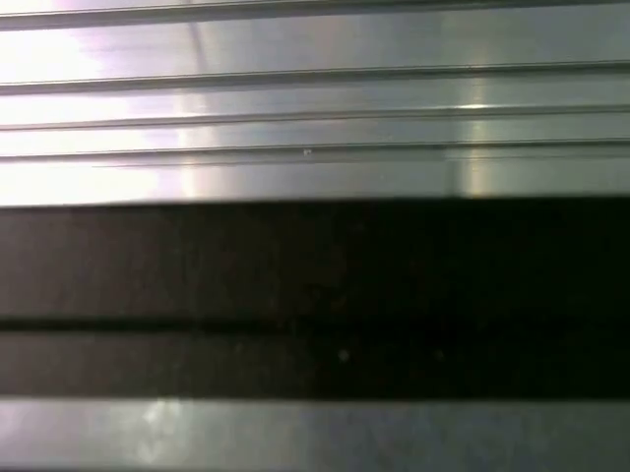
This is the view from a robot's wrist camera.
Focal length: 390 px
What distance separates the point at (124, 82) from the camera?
0.211 metres, roughly.
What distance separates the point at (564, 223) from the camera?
0.201 metres, roughly.
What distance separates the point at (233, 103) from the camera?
0.209 metres, roughly.
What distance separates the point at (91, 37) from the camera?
0.212 metres, roughly.
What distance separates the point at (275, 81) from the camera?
0.207 metres, roughly.
